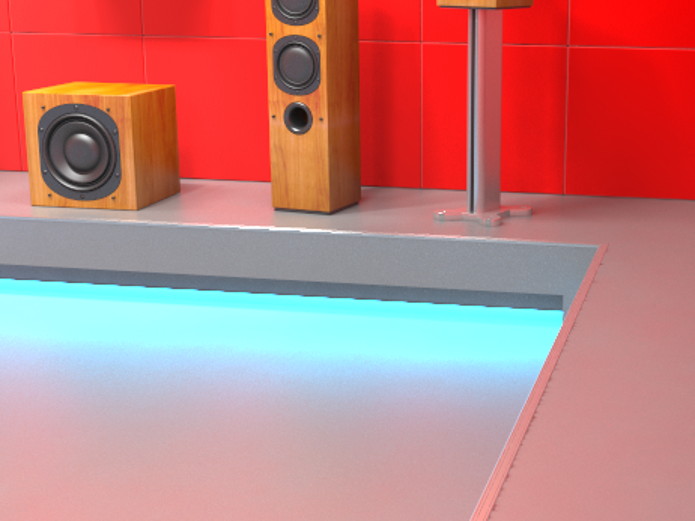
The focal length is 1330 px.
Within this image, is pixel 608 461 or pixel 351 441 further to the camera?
pixel 351 441

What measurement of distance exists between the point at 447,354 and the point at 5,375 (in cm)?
114

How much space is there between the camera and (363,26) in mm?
4592

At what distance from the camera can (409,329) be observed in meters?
3.84

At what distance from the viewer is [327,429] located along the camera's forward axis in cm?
303

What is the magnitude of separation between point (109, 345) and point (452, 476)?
4.35 ft

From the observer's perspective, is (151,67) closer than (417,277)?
No

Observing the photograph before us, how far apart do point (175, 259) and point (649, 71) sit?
5.42ft

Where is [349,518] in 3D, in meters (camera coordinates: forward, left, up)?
(2.55, 0.00, -0.49)

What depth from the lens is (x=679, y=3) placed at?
428cm

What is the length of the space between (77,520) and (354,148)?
2001mm

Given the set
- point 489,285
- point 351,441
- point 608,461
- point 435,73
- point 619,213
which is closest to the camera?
point 608,461

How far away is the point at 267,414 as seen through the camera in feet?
10.3

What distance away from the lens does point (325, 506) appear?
261 centimetres

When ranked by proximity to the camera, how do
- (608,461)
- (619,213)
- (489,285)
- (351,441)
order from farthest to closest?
1. (619,213)
2. (489,285)
3. (351,441)
4. (608,461)

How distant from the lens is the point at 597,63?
4.40m

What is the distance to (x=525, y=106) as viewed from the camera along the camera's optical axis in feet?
14.8

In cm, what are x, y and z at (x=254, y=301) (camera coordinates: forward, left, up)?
(416, 28, -13)

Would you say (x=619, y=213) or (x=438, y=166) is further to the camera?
(x=438, y=166)

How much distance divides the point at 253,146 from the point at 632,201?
135 cm

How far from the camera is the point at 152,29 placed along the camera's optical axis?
4805mm

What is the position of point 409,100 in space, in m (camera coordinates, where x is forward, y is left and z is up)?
(4.60, -0.22, 0.55)

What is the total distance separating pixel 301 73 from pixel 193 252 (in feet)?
2.08
